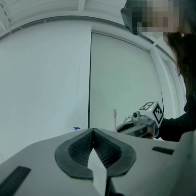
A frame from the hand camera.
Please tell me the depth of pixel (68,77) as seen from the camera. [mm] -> 545 millimeters
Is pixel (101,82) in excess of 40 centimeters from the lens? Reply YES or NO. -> YES
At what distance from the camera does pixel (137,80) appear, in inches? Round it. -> 39 inches
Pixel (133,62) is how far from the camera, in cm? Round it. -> 107 centimeters
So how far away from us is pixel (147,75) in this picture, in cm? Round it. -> 110 centimeters
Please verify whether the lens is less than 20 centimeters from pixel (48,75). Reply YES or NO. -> NO
